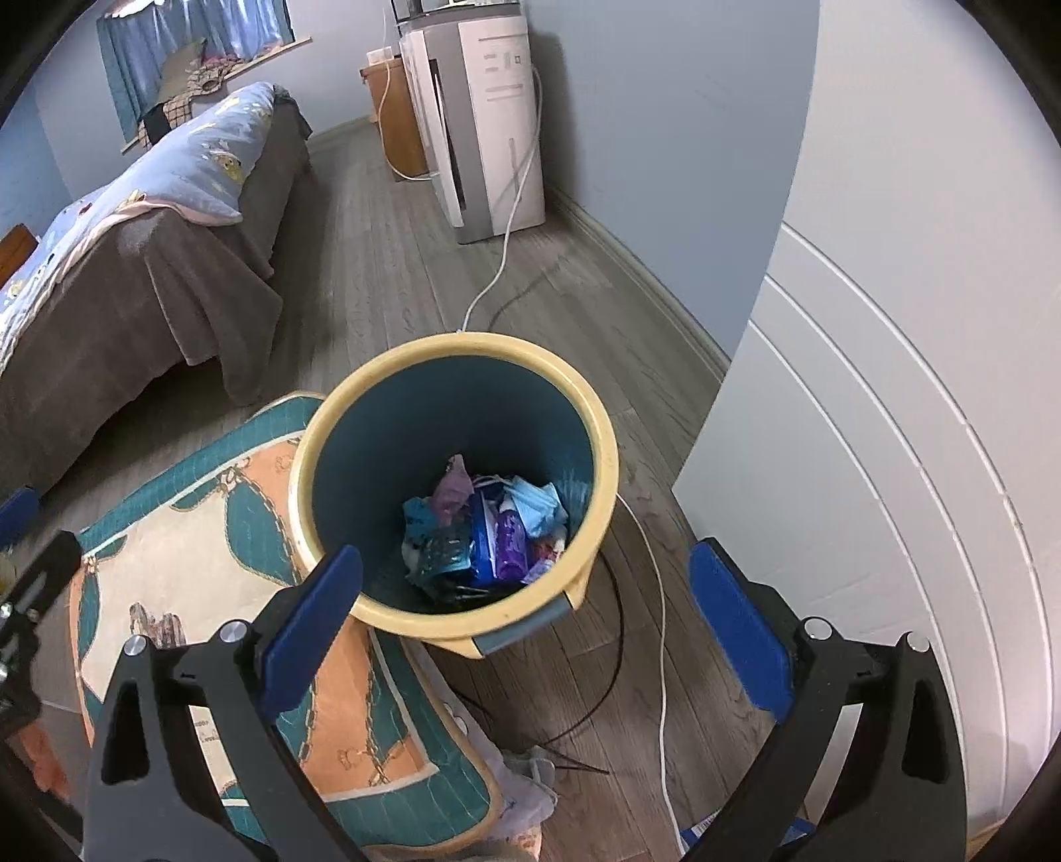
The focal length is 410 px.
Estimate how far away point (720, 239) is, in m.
0.47
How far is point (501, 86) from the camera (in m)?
0.63
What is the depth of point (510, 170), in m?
0.81
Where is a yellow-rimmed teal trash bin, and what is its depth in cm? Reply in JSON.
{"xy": [502, 402], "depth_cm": 40.7}
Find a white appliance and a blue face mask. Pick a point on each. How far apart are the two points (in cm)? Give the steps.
White appliance: pixel (481, 156), depth ≈ 76.1 cm
Blue face mask: pixel (539, 507), depth ≈ 44.3 cm
Offset across the image ≈ 71.3 cm
Depth offset = 76.1 - 44.3 = 31.8 cm
Distance = sqrt(offset across the image^2 + depth offset^2) = sqrt(71.3^2 + 31.8^2) = 78.1 cm
